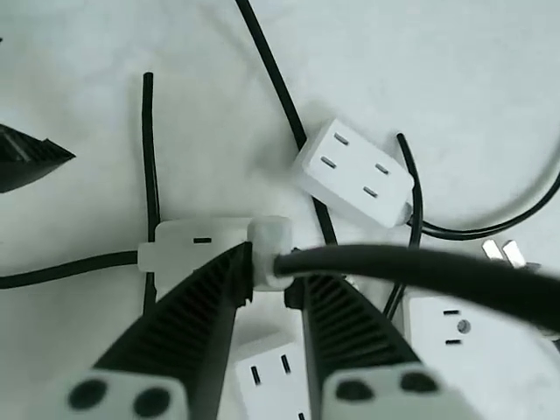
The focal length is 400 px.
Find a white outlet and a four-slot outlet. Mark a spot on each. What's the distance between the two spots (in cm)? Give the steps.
White outlet: at (188, 241), depth ~ 17.0 cm
Four-slot outlet: at (354, 171), depth ~ 16.7 cm
Offset across the image ~ 7.6 cm
Depth offset = 17.0 - 16.7 = 0.3 cm
Distance = sqrt(offset across the image**2 + depth offset**2) = sqrt(7.6**2 + 0.3**2) = 7.6 cm
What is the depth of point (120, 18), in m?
0.191
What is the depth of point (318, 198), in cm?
17.6
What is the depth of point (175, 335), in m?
0.091
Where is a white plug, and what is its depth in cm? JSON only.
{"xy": [267, 241], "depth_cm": 12.2}
